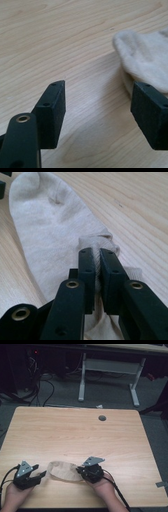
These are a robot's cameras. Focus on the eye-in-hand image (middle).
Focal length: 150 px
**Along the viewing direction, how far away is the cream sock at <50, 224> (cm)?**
I'd estimate 17.2 cm.

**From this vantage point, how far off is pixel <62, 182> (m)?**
That's 0.183 m.

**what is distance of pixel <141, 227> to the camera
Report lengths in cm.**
About 17.5 cm.

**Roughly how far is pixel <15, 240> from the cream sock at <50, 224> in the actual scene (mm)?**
Estimated: 47 mm.

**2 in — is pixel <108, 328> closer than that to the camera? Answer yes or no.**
No.

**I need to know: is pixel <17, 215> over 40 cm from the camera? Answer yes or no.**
No.

